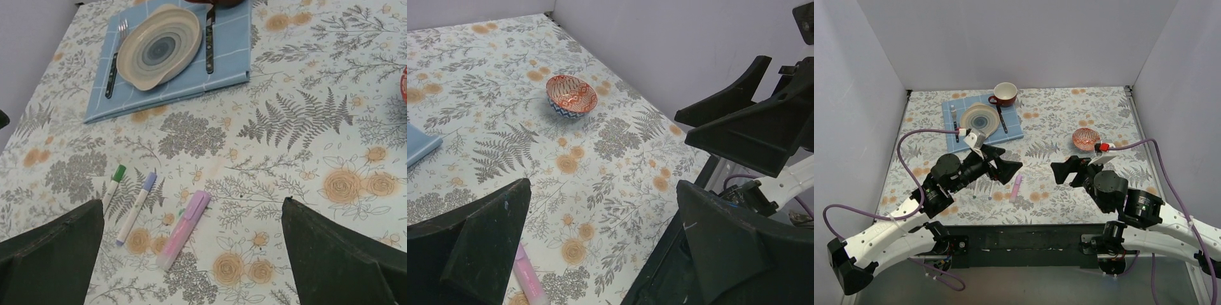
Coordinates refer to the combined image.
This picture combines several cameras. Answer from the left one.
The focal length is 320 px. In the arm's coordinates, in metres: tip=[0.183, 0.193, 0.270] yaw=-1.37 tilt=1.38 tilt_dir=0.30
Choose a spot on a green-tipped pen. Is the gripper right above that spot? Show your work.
Green-tipped pen: pixel (112, 186)
Spot straight below the gripper: (293, 281)
Error right in the image ≈ -0.270 m
Error up in the image ≈ 0.163 m
Image right, in the arm's axes = (cos(yaw), sin(yaw)) = (cos(-1.37), sin(-1.37)) = (0.199, -0.980)
Image up, in the arm's axes = (-sin(yaw), cos(yaw)) = (0.980, 0.199)
Move = error right * image right + error up * image up = -0.270 * (0.199, -0.980) + 0.163 * (0.980, 0.199) = (0.106, 0.297) m
Target = tip + move = (0.183, 0.193) + (0.106, 0.297) = (0.289, 0.490) m
Length of the move = sqrt(0.106^2 + 0.297^2) = 0.315 m
Lined up (within 0.02 m)? 0.315 >= 0.02, so no
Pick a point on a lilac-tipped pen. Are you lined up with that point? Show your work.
Lilac-tipped pen: pixel (135, 208)
Spot straight below the gripper: (293, 281)
Error right in the image ≈ -0.219 m
Error up in the image ≈ 0.115 m
Image right, in the arm's axes = (cos(yaw), sin(yaw)) = (cos(-1.37), sin(-1.37)) = (0.199, -0.980)
Image up, in the arm's axes = (-sin(yaw), cos(yaw)) = (0.980, 0.199)
Move = error right * image right + error up * image up = -0.219 * (0.199, -0.980) + 0.115 * (0.980, 0.199) = (0.069, 0.238) m
Target = tip + move = (0.183, 0.193) + (0.069, 0.238) = (0.252, 0.431) m
Length of the move = sqrt(0.069^2 + 0.238^2) = 0.248 m
Lined up (within 0.02 m)? 0.248 >= 0.02, so no
